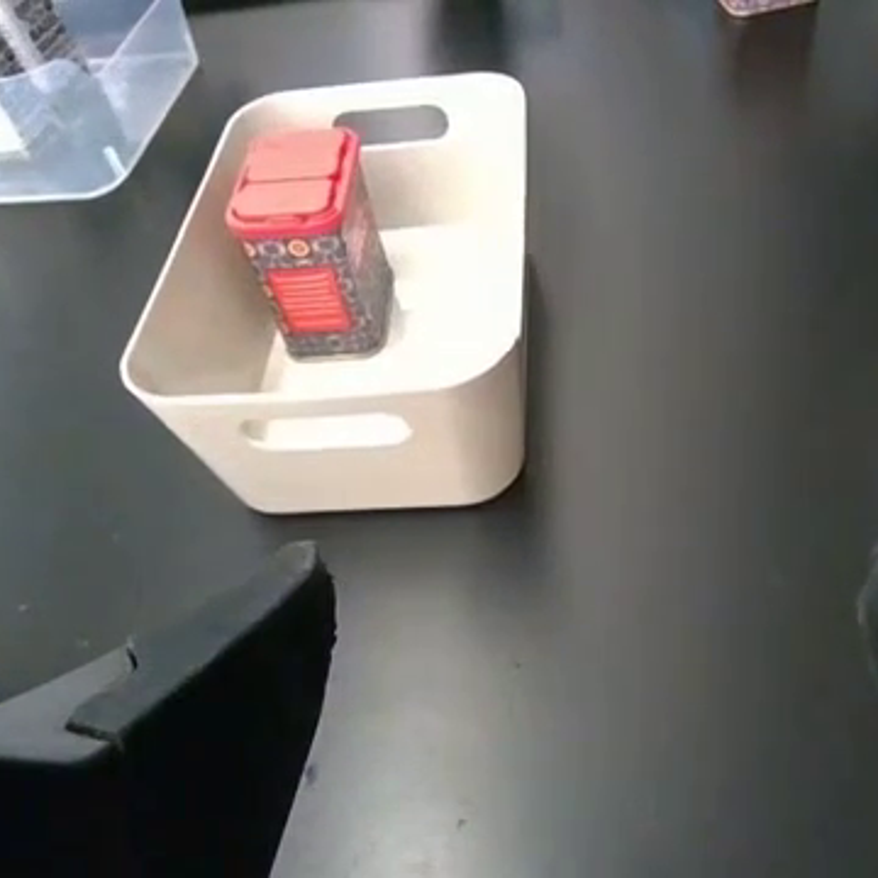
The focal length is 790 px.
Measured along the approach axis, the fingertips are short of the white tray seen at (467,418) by 16.2cm.
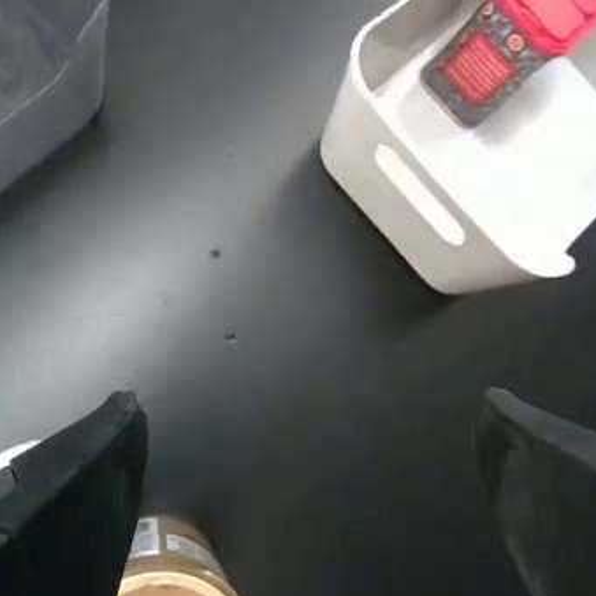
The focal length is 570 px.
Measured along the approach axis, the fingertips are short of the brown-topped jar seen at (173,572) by 3.8cm.
